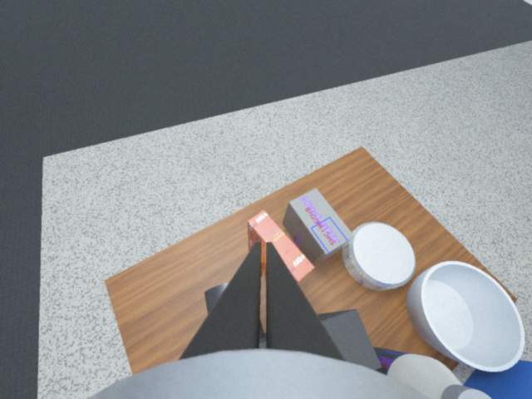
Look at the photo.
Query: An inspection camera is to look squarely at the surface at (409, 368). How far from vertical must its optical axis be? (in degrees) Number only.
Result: 62
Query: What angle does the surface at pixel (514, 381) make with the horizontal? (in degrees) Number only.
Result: 90
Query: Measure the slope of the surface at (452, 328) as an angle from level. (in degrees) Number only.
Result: 0
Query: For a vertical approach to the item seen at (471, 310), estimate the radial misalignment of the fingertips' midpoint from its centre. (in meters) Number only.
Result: 0.235
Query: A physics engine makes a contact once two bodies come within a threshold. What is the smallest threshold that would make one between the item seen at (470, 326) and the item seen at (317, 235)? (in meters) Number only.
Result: 0.092
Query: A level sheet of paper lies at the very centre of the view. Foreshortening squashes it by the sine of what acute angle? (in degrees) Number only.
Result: 62
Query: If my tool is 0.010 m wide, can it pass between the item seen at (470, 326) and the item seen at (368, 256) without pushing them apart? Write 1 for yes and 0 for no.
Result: 0
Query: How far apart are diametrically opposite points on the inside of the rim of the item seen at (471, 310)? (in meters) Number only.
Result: 0.101
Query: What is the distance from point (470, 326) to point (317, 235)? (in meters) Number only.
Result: 0.231
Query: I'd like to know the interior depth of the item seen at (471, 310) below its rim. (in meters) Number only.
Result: 0.046
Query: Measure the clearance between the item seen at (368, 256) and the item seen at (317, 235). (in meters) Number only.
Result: 0.008
